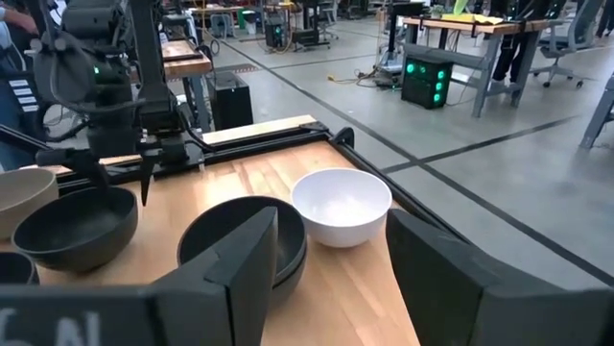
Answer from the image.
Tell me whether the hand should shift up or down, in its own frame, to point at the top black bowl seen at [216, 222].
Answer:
down
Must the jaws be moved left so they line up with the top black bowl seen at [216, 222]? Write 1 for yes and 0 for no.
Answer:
1
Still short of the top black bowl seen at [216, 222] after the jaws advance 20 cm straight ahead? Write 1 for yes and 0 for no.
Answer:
1
